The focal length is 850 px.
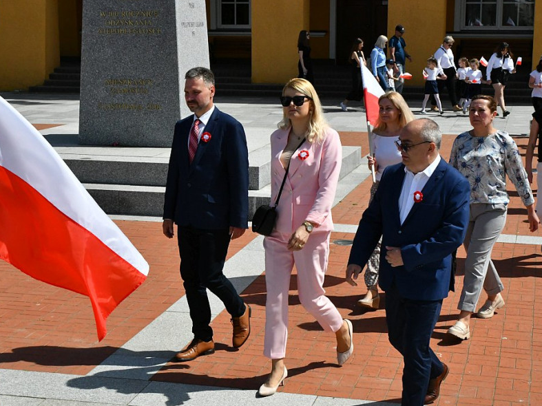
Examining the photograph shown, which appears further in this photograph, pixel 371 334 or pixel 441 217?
pixel 371 334

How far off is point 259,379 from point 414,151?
1.93m

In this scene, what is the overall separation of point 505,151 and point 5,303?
424 cm

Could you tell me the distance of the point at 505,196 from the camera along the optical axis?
637 centimetres

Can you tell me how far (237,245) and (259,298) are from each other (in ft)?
5.60

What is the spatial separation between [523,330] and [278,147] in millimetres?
2483

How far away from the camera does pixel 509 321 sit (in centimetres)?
661

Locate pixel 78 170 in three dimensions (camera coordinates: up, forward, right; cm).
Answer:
(40, 1057, -237)

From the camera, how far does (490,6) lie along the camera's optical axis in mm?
26329

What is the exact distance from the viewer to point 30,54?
1024 inches

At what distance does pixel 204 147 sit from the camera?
18.8 ft

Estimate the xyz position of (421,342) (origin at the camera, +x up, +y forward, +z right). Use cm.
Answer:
(-75, 452, 81)

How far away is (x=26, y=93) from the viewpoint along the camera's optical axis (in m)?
25.5

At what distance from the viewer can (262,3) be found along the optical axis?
2506cm

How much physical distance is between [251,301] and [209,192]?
1759mm

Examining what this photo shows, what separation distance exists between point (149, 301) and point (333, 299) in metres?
1.57

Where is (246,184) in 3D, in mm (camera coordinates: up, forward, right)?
(130, 5828, -165)

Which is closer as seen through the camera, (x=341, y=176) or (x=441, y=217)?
(x=441, y=217)

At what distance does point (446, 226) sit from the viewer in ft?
14.8

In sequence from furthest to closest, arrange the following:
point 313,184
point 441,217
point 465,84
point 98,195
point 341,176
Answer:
point 465,84, point 341,176, point 98,195, point 313,184, point 441,217

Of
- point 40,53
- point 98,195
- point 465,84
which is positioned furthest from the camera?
point 40,53

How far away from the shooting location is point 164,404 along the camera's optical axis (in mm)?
5139

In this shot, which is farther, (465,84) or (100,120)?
(465,84)
